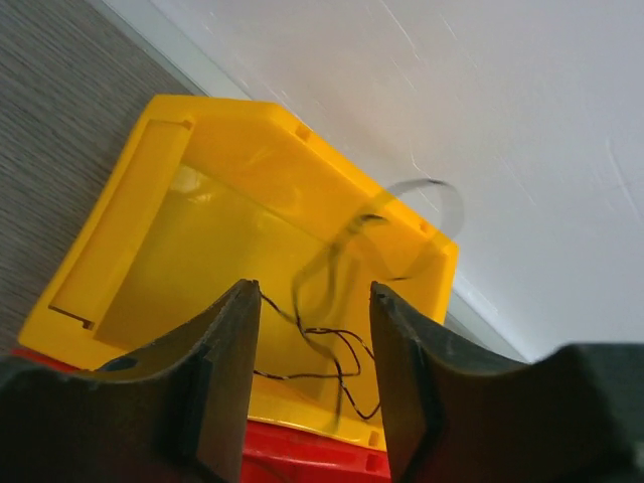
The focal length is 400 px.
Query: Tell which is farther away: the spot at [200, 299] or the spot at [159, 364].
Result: The spot at [200, 299].
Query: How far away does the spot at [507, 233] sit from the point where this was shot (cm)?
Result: 28.1 centimeters.
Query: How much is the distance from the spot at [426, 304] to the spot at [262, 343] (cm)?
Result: 9.8 centimeters.
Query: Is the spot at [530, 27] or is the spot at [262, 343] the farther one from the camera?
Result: The spot at [262, 343].
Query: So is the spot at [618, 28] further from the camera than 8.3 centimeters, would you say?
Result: Yes.
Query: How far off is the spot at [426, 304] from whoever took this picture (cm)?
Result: 22.3 centimeters.
